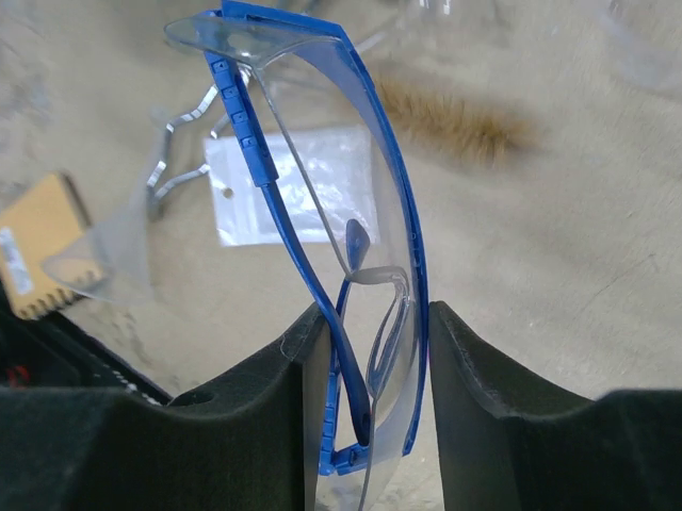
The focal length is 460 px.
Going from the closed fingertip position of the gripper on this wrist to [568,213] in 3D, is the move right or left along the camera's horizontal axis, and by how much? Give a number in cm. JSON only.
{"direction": "right", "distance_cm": 8.7}

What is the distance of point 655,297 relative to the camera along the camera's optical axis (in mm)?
183

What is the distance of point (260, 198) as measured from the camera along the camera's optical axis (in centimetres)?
26.3

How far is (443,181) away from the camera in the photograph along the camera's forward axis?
21.7cm

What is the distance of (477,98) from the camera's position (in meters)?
0.202

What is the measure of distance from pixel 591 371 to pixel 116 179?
304mm

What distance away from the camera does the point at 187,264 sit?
0.304 m

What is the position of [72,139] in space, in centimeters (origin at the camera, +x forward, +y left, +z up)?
(32.9, 18.0, 7.8)

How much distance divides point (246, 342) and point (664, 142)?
24.5cm

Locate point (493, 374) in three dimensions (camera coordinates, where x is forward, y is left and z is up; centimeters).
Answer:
(8.5, -2.9, -2.2)

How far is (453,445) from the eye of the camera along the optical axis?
8.8 centimetres

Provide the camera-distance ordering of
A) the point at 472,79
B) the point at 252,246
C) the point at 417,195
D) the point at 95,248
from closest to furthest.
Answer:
the point at 472,79 → the point at 417,195 → the point at 252,246 → the point at 95,248

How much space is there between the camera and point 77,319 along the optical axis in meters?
0.370

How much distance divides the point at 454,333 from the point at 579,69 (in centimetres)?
13.9

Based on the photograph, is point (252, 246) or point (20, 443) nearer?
point (20, 443)

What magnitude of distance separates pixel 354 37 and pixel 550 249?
0.136m

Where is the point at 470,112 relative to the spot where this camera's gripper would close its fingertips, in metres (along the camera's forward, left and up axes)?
(0.056, -0.046, 0.082)

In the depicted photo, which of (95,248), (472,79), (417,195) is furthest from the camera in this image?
(95,248)

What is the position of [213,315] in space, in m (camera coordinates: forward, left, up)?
(0.303, 0.080, -0.039)

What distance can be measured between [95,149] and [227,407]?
12.03 inches

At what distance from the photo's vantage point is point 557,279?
0.201 m

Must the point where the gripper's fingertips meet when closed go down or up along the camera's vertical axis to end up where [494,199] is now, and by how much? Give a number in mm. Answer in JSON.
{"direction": "up", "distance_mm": 43}

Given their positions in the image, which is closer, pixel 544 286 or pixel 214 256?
pixel 544 286

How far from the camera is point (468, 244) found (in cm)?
21.7

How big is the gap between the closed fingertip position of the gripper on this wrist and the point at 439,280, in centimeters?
8.7

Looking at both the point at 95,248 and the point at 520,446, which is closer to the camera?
the point at 520,446

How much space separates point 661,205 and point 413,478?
0.190m
